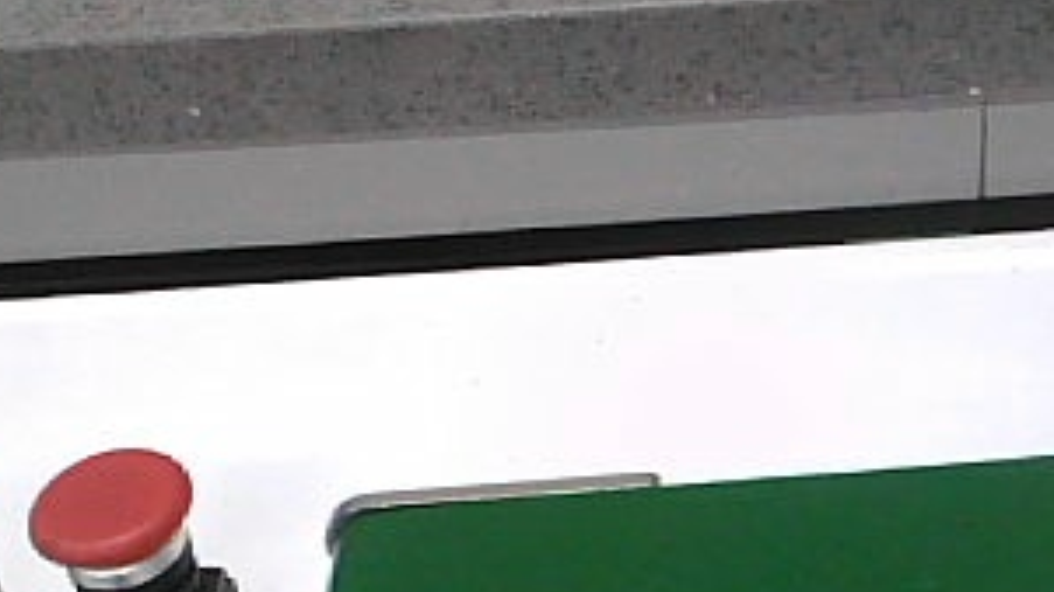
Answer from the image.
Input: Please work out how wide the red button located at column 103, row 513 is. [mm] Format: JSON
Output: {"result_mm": 37}
